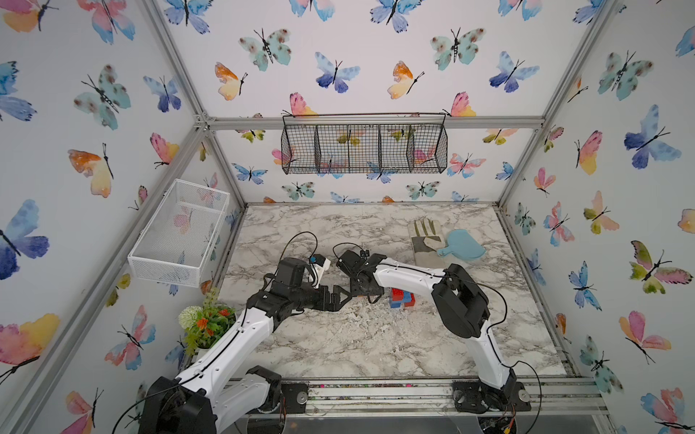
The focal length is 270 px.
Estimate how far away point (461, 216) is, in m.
1.187
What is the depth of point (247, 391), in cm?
57.4
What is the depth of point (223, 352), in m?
0.469
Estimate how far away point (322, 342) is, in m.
0.853
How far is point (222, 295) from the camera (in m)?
0.951
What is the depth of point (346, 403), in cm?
74.6
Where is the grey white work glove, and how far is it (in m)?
(431, 231), 1.123 m
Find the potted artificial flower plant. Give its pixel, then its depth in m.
(203, 325), 0.691 m
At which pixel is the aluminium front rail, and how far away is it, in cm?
(398, 396), 76.4 cm
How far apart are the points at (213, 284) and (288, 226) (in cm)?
36.1
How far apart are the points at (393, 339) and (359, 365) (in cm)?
13.1
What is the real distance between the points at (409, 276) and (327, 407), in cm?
44.6
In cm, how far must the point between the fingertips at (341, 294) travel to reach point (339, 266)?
8.5
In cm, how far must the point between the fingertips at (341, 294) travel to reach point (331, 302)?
9.6
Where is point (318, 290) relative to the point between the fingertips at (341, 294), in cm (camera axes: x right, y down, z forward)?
-5.5, -3.2, -8.3
